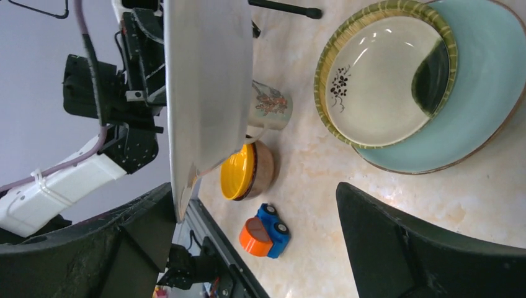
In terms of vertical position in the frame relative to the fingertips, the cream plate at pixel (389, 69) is further up.
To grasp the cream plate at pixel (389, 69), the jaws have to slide right.
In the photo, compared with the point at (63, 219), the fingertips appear higher.
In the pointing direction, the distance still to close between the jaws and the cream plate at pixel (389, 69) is 7.9 inches.
